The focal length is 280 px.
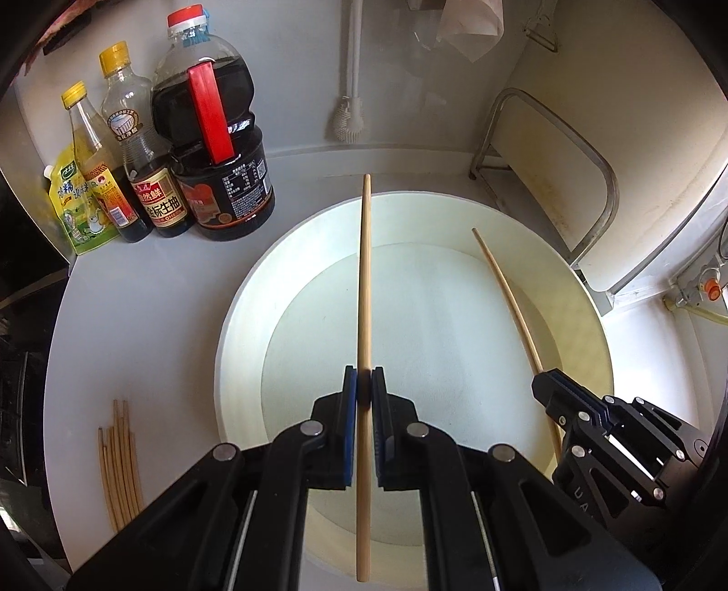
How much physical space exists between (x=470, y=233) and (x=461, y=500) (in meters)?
0.239

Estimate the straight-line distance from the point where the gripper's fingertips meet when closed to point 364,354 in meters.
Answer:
0.011

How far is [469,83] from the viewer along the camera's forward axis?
250 millimetres

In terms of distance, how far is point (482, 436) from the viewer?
0.603ft

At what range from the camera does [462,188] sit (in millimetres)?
360

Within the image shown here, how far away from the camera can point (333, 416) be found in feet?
0.283

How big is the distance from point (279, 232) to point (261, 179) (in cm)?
6.5

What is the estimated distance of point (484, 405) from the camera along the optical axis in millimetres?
196

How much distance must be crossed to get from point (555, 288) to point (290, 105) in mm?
347

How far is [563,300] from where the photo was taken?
208mm

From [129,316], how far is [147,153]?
0.184m

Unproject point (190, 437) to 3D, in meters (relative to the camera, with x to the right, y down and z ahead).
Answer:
(-0.151, 0.117, 0.190)

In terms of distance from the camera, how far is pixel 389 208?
227 mm

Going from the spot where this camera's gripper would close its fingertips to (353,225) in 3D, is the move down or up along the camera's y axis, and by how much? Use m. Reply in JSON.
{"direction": "up", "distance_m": 0.102}

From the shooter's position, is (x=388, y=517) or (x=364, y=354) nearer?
(x=364, y=354)

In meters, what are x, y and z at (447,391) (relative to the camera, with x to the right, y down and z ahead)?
(0.065, 0.067, 0.201)

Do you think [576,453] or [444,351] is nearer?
[576,453]

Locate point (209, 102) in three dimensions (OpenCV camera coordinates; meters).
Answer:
(-0.121, -0.160, 0.151)

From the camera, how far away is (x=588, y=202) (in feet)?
0.595

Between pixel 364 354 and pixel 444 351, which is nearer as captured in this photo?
pixel 364 354

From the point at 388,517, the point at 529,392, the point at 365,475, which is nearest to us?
the point at 365,475

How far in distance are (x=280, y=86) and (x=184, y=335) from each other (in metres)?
0.290

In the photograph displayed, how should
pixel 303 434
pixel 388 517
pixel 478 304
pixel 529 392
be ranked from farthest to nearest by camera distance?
pixel 478 304 > pixel 529 392 > pixel 388 517 > pixel 303 434

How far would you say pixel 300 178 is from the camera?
1.128 feet

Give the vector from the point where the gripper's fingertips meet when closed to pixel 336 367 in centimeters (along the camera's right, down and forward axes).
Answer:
(-2.0, 1.3, 7.6)

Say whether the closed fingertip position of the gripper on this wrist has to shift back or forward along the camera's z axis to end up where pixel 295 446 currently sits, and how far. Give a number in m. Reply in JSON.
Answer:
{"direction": "back", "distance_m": 0.063}

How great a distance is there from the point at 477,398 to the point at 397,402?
136 mm
